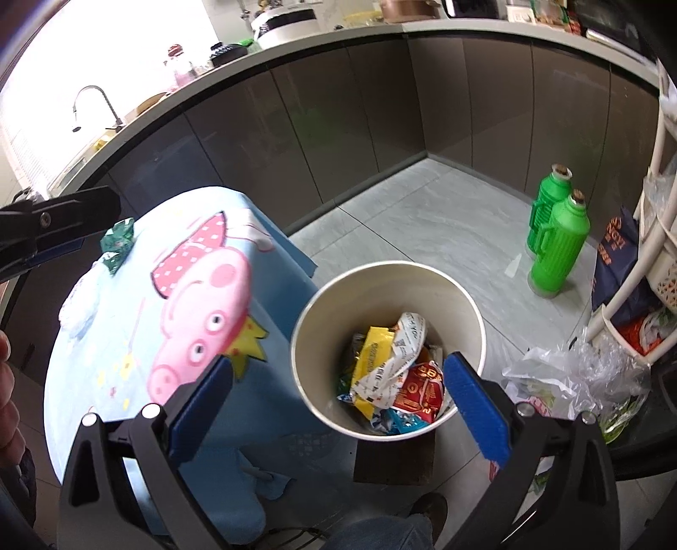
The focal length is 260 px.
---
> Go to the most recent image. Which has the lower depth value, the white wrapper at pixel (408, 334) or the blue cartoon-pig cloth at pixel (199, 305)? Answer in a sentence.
It's the blue cartoon-pig cloth.
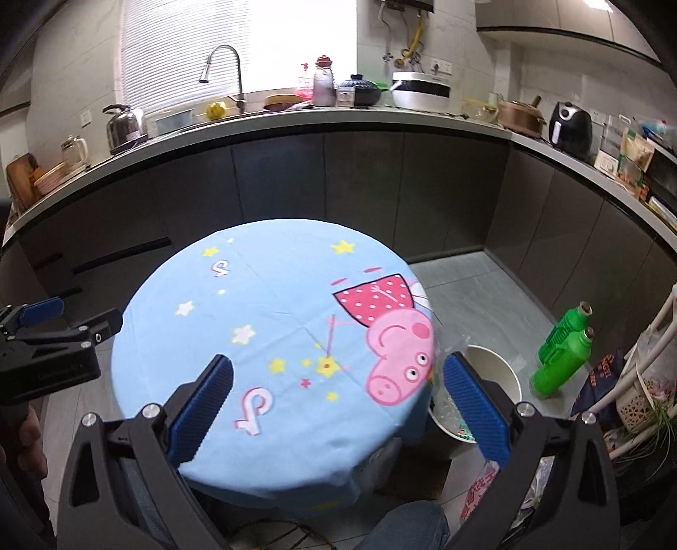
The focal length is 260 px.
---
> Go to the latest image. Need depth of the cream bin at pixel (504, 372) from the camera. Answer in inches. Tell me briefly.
About 16.0 in.
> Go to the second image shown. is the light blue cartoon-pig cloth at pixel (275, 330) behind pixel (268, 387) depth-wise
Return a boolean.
true
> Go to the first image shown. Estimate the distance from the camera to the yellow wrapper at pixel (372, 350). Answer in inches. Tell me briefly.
Looks like 12.7 in.
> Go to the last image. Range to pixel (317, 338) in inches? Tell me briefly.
Somewhere near 14.0 in.
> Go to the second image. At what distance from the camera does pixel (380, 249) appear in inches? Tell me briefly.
20.3 in or so.
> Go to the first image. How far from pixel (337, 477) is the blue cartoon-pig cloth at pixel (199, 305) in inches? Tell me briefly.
About 24.1 in, straight-line.
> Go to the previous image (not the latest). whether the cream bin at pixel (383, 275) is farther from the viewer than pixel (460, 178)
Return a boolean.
false
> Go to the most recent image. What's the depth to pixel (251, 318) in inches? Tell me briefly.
Approximately 15.1 in.
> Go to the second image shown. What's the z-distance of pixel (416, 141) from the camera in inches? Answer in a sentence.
It's 37.5 in away.
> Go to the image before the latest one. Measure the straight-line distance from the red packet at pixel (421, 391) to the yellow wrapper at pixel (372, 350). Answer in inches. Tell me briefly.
~3.5 in
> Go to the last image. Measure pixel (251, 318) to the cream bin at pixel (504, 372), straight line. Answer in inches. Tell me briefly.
18.5 in
